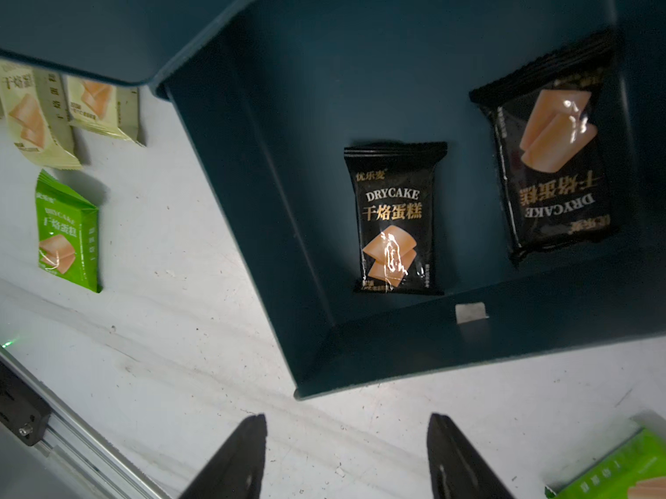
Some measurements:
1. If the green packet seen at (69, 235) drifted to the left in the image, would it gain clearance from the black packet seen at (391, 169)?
Yes
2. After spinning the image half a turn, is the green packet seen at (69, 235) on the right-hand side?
Yes
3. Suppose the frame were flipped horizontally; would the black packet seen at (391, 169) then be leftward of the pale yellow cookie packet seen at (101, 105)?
Yes
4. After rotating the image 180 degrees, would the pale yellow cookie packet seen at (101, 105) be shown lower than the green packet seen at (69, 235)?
Yes
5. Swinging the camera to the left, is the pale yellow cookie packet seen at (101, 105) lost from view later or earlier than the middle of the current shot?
Later
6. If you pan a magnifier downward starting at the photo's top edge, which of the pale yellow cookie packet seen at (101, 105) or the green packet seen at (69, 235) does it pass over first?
The pale yellow cookie packet
